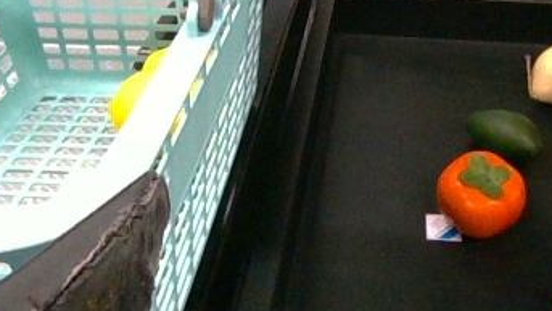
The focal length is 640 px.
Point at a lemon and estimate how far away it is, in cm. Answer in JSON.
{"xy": [116, 103], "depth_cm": 45.8}
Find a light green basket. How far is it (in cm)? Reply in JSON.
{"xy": [2, 20], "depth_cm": 52.4}
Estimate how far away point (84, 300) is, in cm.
7.8
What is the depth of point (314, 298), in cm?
57.4
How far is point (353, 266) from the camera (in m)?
0.607
